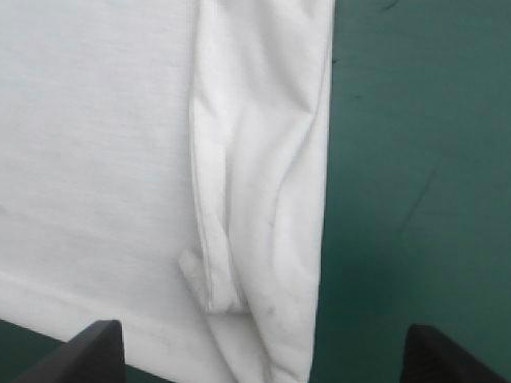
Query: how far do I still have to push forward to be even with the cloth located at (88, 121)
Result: 0.117 m or so.
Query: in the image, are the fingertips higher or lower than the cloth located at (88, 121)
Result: In the image, the fingertips appear lower than the cloth located at (88, 121).
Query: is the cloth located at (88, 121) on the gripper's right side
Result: No
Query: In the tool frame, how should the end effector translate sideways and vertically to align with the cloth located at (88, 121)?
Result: Move the gripper 0.074 m to the left and 0.037 m up.
